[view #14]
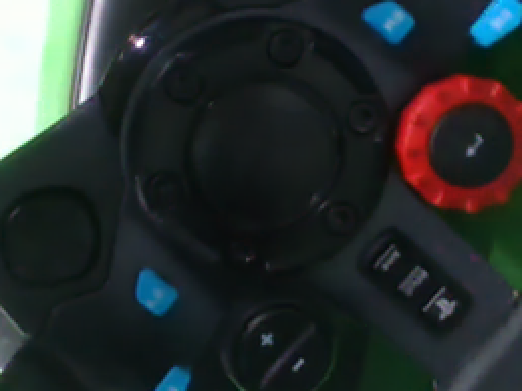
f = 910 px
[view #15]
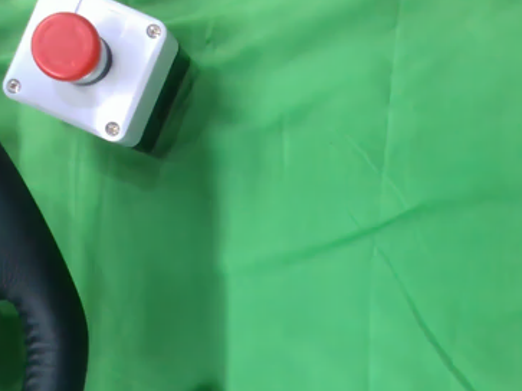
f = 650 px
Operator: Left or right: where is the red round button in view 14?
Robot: right
